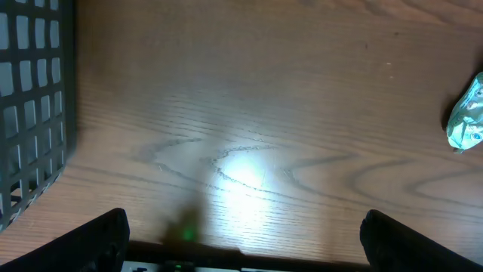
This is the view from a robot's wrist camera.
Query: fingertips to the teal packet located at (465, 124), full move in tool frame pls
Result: 10.8 inches right, then 1.8 inches down, then 8.1 inches forward
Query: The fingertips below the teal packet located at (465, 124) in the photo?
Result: yes
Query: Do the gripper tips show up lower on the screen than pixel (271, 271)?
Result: no
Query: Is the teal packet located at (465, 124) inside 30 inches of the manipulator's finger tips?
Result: yes
